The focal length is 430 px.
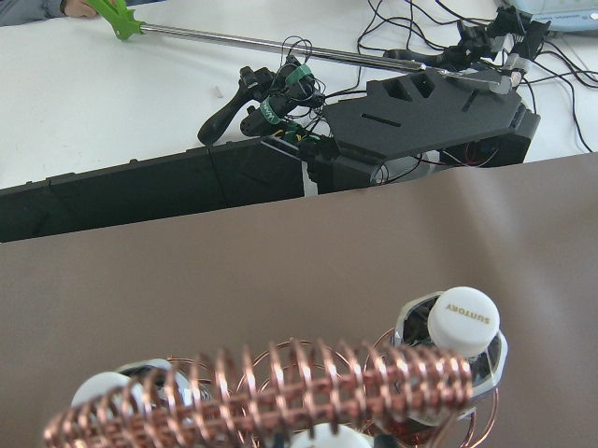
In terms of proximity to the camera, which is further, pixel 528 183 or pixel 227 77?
pixel 227 77

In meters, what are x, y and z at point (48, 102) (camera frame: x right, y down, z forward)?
(-0.449, -0.222, 0.774)

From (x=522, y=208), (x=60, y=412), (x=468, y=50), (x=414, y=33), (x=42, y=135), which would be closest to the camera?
(x=60, y=412)

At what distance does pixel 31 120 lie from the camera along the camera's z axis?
0.750 metres

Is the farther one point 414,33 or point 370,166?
point 414,33

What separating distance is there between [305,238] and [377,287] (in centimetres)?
9.7

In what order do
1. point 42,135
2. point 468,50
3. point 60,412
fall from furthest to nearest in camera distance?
point 42,135 > point 468,50 > point 60,412

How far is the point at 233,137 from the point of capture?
0.687m

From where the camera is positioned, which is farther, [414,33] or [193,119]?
[414,33]

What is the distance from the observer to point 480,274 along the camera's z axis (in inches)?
17.64

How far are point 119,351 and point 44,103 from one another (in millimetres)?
559

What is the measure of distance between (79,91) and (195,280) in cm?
52.3

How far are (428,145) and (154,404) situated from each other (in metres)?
0.441

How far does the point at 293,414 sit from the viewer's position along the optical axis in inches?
5.36

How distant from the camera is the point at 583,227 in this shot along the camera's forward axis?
471 millimetres

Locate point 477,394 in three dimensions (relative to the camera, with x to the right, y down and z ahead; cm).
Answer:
(9.0, 8.5, 21.9)

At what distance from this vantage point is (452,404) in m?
0.149

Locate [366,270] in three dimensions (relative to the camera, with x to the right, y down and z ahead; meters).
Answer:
(0.071, 0.046, 0.460)

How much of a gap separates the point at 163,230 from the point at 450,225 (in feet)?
1.068

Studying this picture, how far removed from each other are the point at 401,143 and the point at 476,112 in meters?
0.109

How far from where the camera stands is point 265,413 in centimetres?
13.7

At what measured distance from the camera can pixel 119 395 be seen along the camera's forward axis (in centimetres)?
15.3

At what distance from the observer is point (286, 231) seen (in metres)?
0.492
